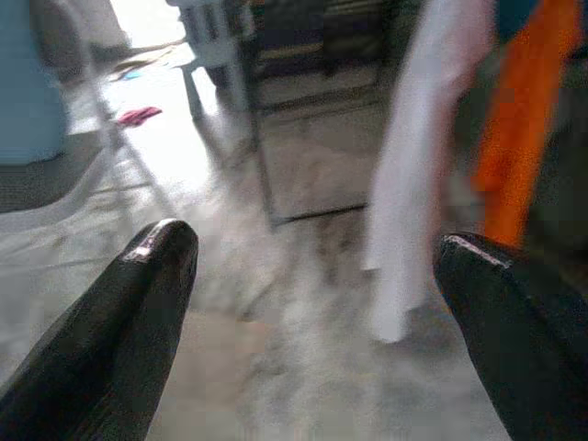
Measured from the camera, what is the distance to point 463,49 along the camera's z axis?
472mm

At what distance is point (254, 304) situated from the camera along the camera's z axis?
93.9 cm

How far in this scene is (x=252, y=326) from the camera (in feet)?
2.94

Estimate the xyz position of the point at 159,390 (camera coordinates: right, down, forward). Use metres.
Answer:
(-0.028, 0.034, 0.075)

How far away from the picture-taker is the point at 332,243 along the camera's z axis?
105.6cm

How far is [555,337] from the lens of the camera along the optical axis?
0.06m

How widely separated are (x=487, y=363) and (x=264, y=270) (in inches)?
37.34

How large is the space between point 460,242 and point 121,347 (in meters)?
0.08

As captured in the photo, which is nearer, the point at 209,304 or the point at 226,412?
the point at 226,412

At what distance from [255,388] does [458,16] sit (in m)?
0.75

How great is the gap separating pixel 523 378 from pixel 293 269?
94.2 centimetres

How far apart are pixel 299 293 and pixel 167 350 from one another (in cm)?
88.0

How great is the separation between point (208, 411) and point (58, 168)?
0.60m

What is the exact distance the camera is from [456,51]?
0.47m

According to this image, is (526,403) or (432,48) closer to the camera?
(526,403)

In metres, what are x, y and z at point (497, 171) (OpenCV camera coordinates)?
(0.279, -0.068, 0.526)

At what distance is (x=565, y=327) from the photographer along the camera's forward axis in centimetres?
6.0

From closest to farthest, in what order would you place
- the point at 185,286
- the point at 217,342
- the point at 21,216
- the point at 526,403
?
the point at 526,403, the point at 185,286, the point at 21,216, the point at 217,342

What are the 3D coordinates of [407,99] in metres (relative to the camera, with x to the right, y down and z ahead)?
(0.157, -0.172, 0.540)

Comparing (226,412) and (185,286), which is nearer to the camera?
(185,286)

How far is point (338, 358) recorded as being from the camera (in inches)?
32.21

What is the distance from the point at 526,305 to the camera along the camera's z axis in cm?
6.6

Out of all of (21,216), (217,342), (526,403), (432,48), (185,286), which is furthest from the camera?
(217,342)
